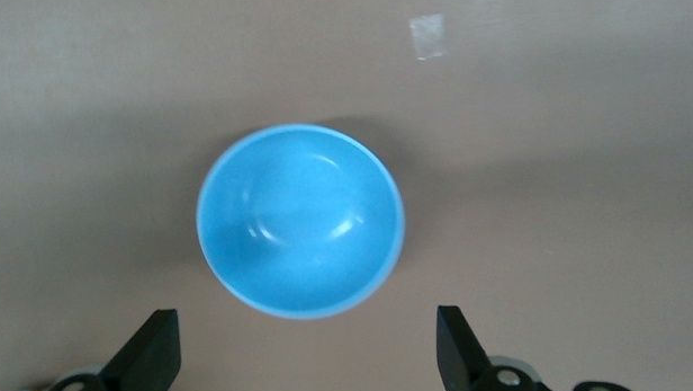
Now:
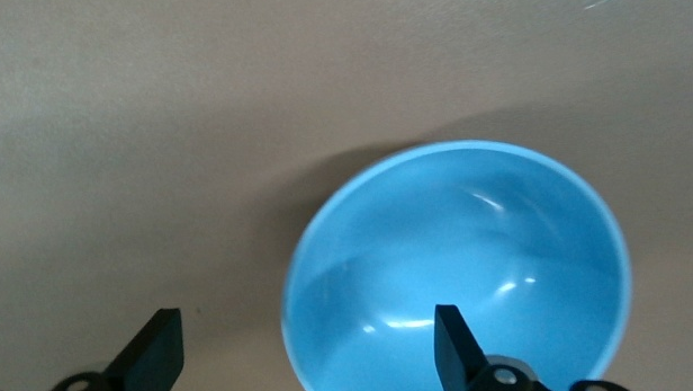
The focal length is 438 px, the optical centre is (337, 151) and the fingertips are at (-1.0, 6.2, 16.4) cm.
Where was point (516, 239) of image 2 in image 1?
[353, 195]
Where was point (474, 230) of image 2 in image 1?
[328, 186]
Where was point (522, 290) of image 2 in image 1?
[356, 226]
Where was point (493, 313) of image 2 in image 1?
[338, 238]
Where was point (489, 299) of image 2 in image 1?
[336, 230]
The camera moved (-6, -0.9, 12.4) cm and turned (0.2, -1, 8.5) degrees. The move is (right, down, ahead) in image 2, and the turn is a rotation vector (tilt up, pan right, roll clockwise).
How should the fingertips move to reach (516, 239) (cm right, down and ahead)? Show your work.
Match in image 1: (353, 195)
Lens distortion: small
With the camera's turn undone = (353, 195) rotated by (-0.2, 1, -8.5) degrees = (367, 193)
Disparity in x = 367 - 516 = -149 px
Pixels from centre = 367 - 337 = 30 px
Depth = (focal length * move right - pixels from centre * move ahead) / disparity = (438 * (-6) - 30 * 12.4) / (-149) = (-2628 - 372) / (-149) = -3000 / (-149) = 20.1 cm
Right of the camera = (x - centre x) * depth / focal length = (516 - 337) * 20.1 / 438 = 8.2 cm
Down from the camera = (y - centre y) * depth / focal length = (239 - 151) * 20.1 / 438 = 4.0 cm
Offset = (right, down, depth) - fingertips = (8.2, 4.0, 20.1) - (-1.0, 6.2, 16.4) = (9.2, -2.2, 3.7) cm
Would the fingertips close on that exact spot? no
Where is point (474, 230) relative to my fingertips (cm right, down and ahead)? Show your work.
Match in image 1: (328, 186)
Lens distortion: small
With the camera's turn undone = (328, 186) rotated by (-0.2, 1, -8.5) degrees = (341, 188)
Disparity in x = 341 - 474 = -133 px
Pixels from centre = 341 - 337 = 4 px
Depth = (focal length * move right - pixels from centre * move ahead) / disparity = (438 * (-6) - 4 * 12.4) / (-133) = (-2628 - 49.6) / (-133) = -2677.6 / (-133) = 20.1 cm
Right of the camera = (x - centre x) * depth / focal length = (474 - 337) * 20.1 / 438 = 6.3 cm
Down from the camera = (y - centre y) * depth / focal length = (230 - 151) * 20.1 / 438 = 3.6 cm
Offset = (right, down, depth) - fingertips = (6.3, 3.6, 20.1) - (-1.0, 6.2, 16.4) = (7.3, -2.6, 3.7) cm
Would the fingertips close on that exact spot? no
